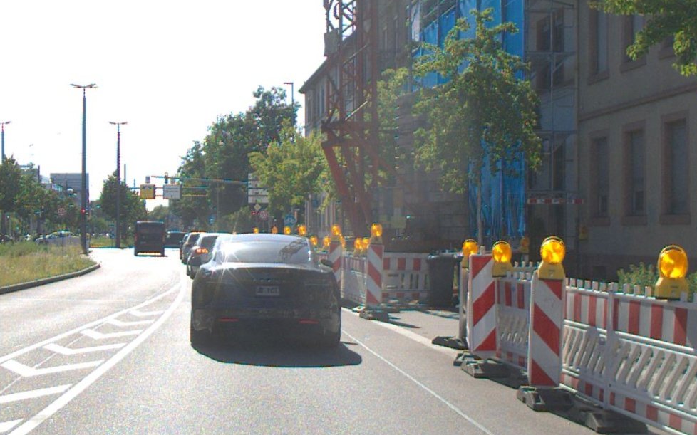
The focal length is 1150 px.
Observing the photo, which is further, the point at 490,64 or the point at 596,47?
the point at 596,47

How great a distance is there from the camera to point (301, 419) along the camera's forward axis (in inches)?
373

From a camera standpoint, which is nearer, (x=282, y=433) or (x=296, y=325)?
(x=282, y=433)

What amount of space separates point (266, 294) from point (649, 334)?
5.98m

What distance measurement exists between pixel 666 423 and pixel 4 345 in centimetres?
886

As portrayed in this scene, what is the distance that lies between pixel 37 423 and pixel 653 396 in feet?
15.5

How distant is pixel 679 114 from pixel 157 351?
15634mm

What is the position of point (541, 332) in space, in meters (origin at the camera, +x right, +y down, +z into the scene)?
(1.75, 1.00, 10.75)

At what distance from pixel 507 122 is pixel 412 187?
16.3ft

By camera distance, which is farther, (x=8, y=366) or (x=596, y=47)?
(x=596, y=47)

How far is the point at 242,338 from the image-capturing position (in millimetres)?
14328

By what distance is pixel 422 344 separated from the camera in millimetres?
16061

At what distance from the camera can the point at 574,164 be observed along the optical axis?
32.2 m

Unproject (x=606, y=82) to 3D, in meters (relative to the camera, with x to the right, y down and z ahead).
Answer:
(6.53, -3.29, 30.19)

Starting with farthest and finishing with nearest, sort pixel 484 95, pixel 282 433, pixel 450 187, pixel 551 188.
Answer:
pixel 551 188, pixel 450 187, pixel 484 95, pixel 282 433

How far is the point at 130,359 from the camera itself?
1330cm

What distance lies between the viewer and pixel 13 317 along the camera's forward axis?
1901 centimetres

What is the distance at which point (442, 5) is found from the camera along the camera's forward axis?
40577 millimetres

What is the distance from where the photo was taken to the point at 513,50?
106ft

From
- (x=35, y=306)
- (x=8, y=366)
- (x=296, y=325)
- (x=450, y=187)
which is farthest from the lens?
(x=450, y=187)

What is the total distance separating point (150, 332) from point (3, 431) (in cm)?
823

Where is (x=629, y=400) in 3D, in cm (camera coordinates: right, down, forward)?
(220, 137, 932)

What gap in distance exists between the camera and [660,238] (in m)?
27.0
